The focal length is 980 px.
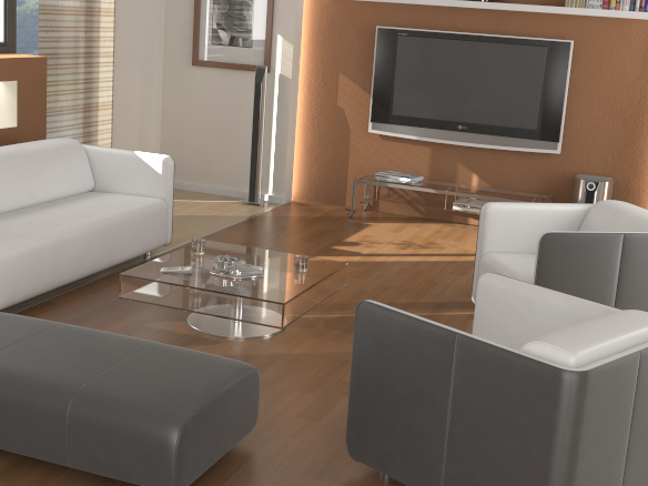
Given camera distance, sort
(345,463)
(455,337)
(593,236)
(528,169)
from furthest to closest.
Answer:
(528,169)
(593,236)
(345,463)
(455,337)

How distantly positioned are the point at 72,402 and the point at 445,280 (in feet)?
11.4

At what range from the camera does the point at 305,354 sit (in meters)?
4.85

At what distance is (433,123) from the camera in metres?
8.03

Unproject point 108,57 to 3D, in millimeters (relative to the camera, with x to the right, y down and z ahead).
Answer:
(-1714, -1477, 7787)

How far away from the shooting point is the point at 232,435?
361 centimetres

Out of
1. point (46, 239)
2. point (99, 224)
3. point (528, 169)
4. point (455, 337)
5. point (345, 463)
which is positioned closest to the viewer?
point (455, 337)

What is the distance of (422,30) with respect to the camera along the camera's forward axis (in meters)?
7.92

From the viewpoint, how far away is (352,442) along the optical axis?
3.64 metres

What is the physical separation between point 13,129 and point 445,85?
133 inches

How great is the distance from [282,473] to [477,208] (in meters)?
4.48

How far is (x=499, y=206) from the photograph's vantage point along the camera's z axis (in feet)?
18.2

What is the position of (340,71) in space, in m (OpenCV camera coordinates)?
(0.14, -1.46, 8.33)

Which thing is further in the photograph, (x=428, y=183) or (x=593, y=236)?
(x=428, y=183)

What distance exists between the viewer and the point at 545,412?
3006 mm

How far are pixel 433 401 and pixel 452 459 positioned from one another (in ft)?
0.66

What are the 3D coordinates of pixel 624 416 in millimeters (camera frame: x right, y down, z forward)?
(966, 559, 3181)

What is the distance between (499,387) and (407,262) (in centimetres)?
367

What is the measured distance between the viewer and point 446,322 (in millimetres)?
5510

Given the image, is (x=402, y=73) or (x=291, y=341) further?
(x=402, y=73)

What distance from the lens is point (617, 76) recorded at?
24.7 feet

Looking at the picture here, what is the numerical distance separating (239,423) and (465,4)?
16.2 ft

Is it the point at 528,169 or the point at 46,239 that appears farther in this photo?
the point at 528,169
